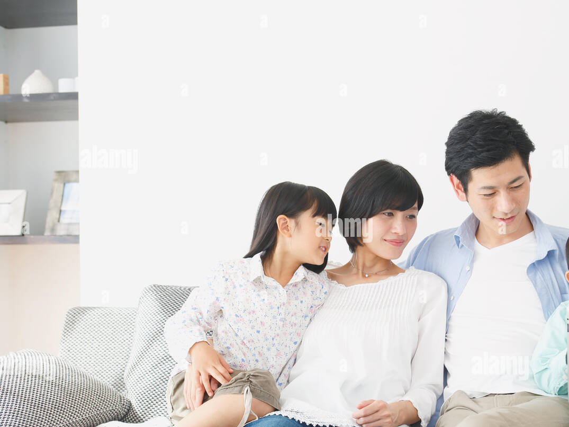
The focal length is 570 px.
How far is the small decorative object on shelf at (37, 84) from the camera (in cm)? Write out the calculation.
Endpoints: (21, 86), (53, 86)
Real size ≈ 15.4 cm
Apparent size = 53 − 21 = 32 px
Distance = focal length × real size ÷ apparent size = 570 × 15.4 ÷ 32 = 274.3 cm
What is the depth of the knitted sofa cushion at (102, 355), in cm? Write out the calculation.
Endpoints: (122, 307), (122, 394)
Real size ≈ 31.4 cm
Apparent size = 394 − 307 = 87 px
Distance = focal length × real size ÷ apparent size = 570 × 31.4 ÷ 87 = 205.7 cm
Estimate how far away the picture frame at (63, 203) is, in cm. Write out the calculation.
Endpoints: (61, 171), (61, 235)
Real size ≈ 31.8 cm
Apparent size = 235 − 171 = 64 px
Distance = focal length × real size ÷ apparent size = 570 × 31.8 ÷ 64 = 283.2 cm
